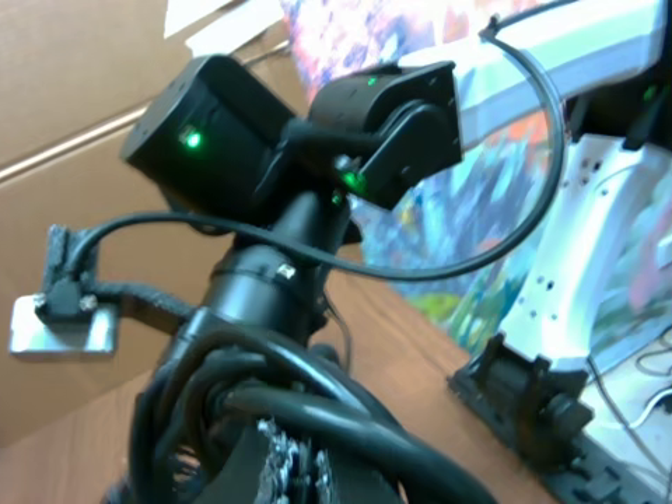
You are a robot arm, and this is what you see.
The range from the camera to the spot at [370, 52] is 85.4 cm.
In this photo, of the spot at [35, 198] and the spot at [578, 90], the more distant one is the spot at [35, 198].
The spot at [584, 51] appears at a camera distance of 30.4 cm.
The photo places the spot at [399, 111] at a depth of 22.9 cm.
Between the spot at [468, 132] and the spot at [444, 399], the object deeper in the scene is the spot at [444, 399].
